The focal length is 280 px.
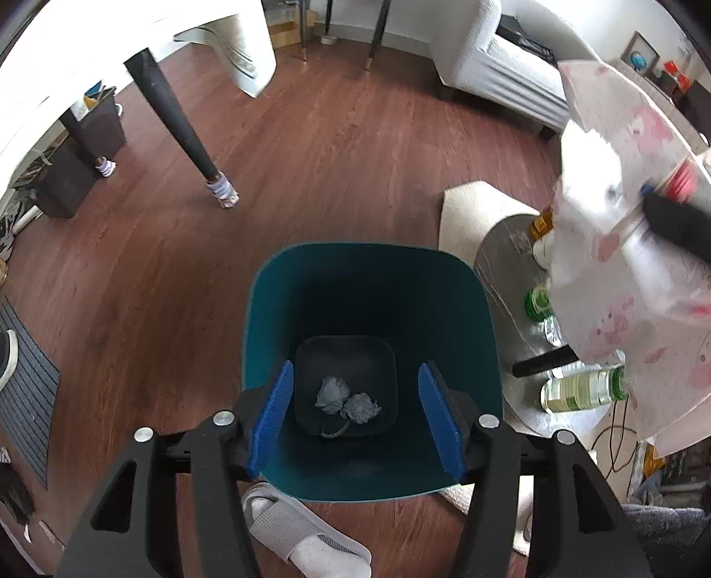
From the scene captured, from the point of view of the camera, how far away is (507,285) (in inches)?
17.78

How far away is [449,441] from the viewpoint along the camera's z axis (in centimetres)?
7.1

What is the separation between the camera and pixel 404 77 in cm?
96.9

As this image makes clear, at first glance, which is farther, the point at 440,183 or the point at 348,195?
the point at 440,183

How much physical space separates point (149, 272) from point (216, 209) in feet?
0.698

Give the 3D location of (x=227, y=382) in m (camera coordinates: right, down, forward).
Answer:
(-0.231, 0.169, 0.452)

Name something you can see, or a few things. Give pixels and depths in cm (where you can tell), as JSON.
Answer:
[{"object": "table leg", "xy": [182, 128], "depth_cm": 35.2}, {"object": "sofa", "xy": [493, 68]}, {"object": "round grey side table", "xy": [507, 251], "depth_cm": 48.1}, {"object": "slipper", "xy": [286, 524], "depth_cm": 33.0}, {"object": "pink-patterned cloth", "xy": [630, 219]}, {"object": "teal trash bin", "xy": [461, 283], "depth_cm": 28.1}]

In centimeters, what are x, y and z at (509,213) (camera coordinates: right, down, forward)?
(43.2, -21.3, 68.9)

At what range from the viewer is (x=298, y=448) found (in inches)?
12.93

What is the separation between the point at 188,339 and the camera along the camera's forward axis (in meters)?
0.467

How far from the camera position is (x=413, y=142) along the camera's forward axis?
2.505 feet

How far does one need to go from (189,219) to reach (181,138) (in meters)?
0.235

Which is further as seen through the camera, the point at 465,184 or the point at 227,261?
the point at 465,184

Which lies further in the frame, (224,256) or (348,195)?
(348,195)

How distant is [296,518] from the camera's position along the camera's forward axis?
0.345m

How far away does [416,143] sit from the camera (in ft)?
2.500

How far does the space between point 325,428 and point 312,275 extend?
0.919 feet

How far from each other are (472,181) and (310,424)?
750 mm
